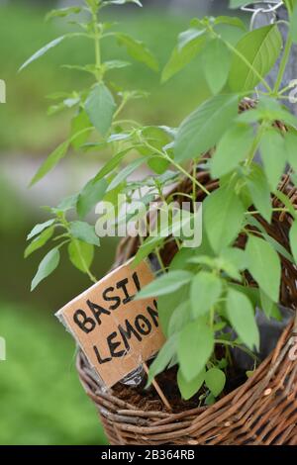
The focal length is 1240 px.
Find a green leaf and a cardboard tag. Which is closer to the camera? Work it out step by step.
Green leaf: pixel (223, 217), depth ~ 91.5 cm
Cardboard tag: pixel (115, 323), depth ~ 107.5 cm
Comparison: 91.5 < 107.5
Closer: green leaf
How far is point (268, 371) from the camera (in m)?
0.978
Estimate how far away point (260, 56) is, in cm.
100.8
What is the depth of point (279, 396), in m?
0.989
